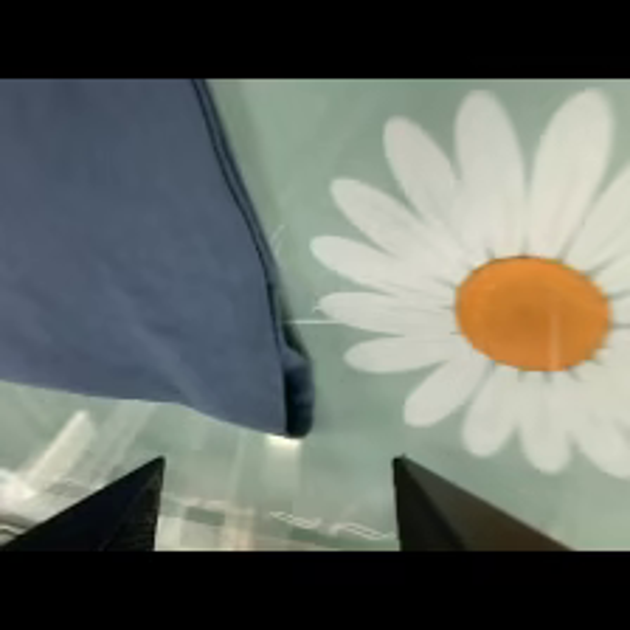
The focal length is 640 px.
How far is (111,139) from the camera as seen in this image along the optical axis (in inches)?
7.47

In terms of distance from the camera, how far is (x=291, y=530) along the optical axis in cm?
30.1

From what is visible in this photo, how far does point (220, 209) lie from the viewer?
0.190 metres

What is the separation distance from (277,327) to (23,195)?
0.098 m

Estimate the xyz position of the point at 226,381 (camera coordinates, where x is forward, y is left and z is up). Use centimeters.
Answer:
(24.2, 1.8, -1.1)

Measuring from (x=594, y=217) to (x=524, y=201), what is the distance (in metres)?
0.016

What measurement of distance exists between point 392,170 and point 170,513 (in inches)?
9.41

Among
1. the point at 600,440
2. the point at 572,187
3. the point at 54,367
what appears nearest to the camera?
the point at 572,187

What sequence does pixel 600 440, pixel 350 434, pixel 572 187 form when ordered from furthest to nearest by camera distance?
pixel 350 434
pixel 600 440
pixel 572 187

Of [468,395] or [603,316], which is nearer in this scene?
[603,316]

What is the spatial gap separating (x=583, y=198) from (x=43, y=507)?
0.369 meters

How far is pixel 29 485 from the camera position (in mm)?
396

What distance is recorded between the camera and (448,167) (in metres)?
0.154

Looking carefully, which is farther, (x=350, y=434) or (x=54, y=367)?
(x=54, y=367)

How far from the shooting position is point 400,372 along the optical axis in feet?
0.669

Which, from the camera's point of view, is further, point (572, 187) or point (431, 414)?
point (431, 414)

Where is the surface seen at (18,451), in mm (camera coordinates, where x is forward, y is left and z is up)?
(368, 146, -57)

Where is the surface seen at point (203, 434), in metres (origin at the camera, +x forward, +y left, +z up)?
(0.279, 0.030, -0.036)

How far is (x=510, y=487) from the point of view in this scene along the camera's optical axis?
21.8 cm

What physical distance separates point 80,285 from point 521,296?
6.15 inches

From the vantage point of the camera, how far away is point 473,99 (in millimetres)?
142

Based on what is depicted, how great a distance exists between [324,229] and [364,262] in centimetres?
1.5

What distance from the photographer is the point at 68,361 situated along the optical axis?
283mm
